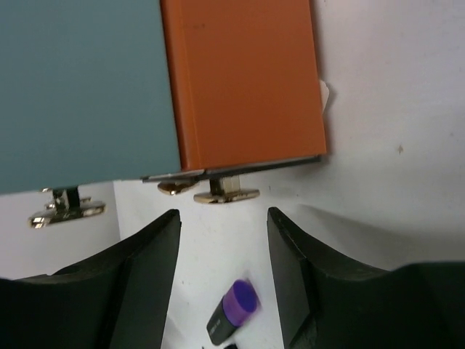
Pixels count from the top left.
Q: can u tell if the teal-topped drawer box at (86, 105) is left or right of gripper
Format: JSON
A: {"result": "left"}
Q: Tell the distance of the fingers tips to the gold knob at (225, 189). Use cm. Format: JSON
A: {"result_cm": 1.3}
